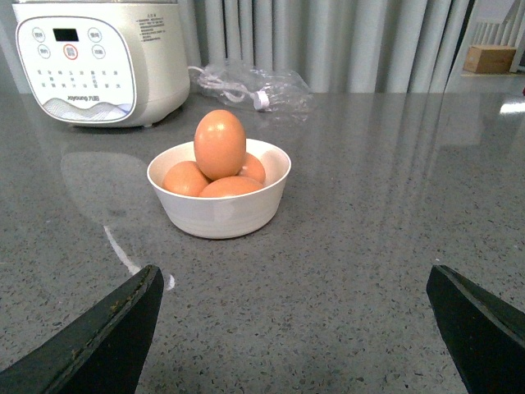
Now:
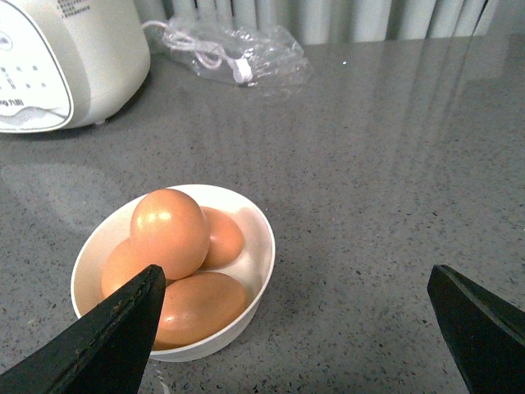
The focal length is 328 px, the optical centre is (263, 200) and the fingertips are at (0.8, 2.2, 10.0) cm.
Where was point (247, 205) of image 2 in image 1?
[270, 148]
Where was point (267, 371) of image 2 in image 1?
[282, 248]
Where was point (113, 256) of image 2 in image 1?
[174, 169]
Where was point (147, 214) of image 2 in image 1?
[209, 124]
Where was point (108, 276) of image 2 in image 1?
[170, 179]
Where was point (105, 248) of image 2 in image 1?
[166, 167]
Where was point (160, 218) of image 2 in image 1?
[218, 128]
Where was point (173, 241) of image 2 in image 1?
[224, 145]
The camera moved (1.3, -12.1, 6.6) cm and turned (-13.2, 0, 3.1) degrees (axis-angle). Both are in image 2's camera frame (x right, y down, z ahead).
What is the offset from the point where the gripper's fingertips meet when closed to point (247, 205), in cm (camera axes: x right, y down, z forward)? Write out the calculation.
In image 1: (270, 148)
Lens distortion: small
With the camera's turn undone = (270, 148) rotated by (13.2, 0, -3.1) degrees = (265, 66)
Parallax in y = 66 − 205 = -139 px
Pixels from centre = 66 − 200 = -134 px
Depth = (focal length × move down − pixels from centre × move ahead) / parallax = (328 × (-12.1) − (-134) × 6.6) / (-139) = (-3968.8 − (-884.4)) / (-139) = -3084.4 / (-139) = 22.2 cm
Right of the camera = (x − centre x) × depth / focal length = (247 − 263) × 22.2 / 328 = -1.1 cm
Down from the camera = (y − centre y) × depth / focal length = (205 − 200) × 22.2 / 328 = 0.3 cm
From the fingertips = (right, down, depth) − fingertips = (-1.1, 0.3, 22.2) − (0.8, 2.2, 10.0) = (-1.9, -1.9, 12.2) cm
Is that point where the fingertips would close? no
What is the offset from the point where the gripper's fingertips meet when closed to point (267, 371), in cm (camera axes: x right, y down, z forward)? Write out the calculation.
In image 1: (282, 248)
Lens distortion: small
With the camera's turn undone = (282, 248) rotated by (13.2, 0, -3.1) degrees = (282, 171)
Parallax in y = 171 − 371 = -200 px
Pixels from centre = 171 − 200 = -29 px
Depth = (focal length × move down − pixels from centre × move ahead) / parallax = (328 × (-12.1) − (-29) × 6.6) / (-200) = (-3968.8 − (-191.4)) / (-200) = -3777.4 / (-200) = 18.9 cm
Right of the camera = (x − centre x) × depth / focal length = (267 − 263) × 18.9 / 328 = 0.2 cm
Down from the camera = (y − centre y) × depth / focal length = (371 − 200) × 18.9 / 328 = 9.9 cm
From the fingertips = (right, down, depth) − fingertips = (0.2, 9.9, 18.9) − (0.8, 2.2, 10.0) = (-0.6, 7.7, 8.9) cm
Is that point where the fingertips would close? no
